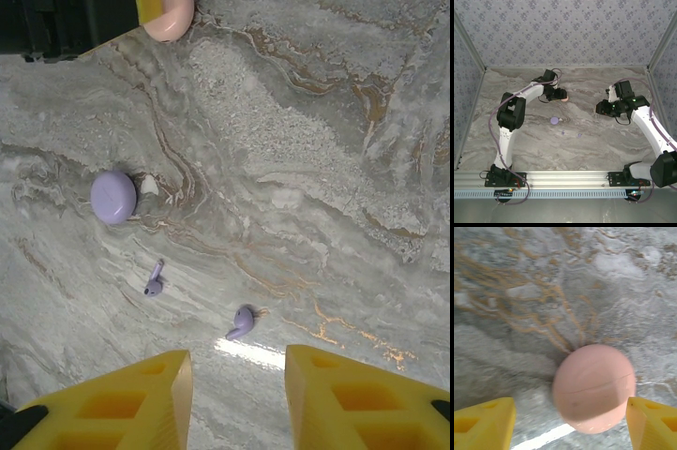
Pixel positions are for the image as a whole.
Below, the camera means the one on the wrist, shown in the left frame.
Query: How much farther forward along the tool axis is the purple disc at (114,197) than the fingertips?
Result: 0.237 meters.
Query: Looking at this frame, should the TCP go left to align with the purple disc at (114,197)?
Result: Yes.
